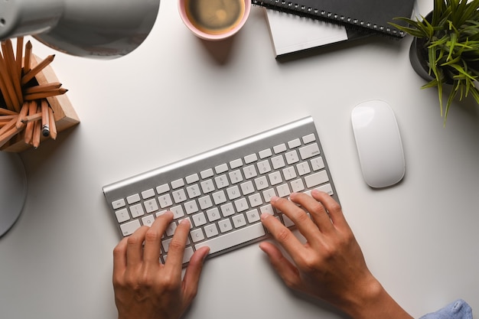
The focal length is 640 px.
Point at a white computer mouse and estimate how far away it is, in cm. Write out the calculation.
Location: (378, 144)
Endpoints: (369, 101), (387, 186)
Size in pixels = sqrt((387 - 369)^2 + (186 - 101)^2) = 87 px
Real size ≈ 11.2 cm
Depth = focal length * real size / size in pixels = 640 * 11.2 / 87 = 82.4 cm
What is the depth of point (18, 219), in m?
0.83
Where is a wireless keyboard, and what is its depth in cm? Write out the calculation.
Location: (225, 188)
Endpoints: (117, 222), (324, 158)
Size in pixels = sqrt((324 - 117)^2 + (222 - 158)^2) = 217 px
Real size ≈ 27.6 cm
Depth = focal length * real size / size in pixels = 640 * 27.6 / 217 = 81.4 cm
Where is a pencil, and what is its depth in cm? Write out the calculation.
Location: (45, 94)
Endpoints: (24, 98), (67, 89)
Size in pixels = sqrt((67 - 24)^2 + (98 - 89)^2) = 44 px
Real size ≈ 4.9 cm
Depth = focal length * real size / size in pixels = 640 * 4.9 / 44 = 71.3 cm
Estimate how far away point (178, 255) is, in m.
0.81
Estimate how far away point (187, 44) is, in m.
0.83
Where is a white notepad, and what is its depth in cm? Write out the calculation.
Location: (303, 32)
Endpoints: (269, 30), (367, 34)
Size in pixels = sqrt((367 - 269)^2 + (34 - 30)^2) = 98 px
Real size ≈ 12.5 cm
Depth = focal length * real size / size in pixels = 640 * 12.5 / 98 = 81.6 cm
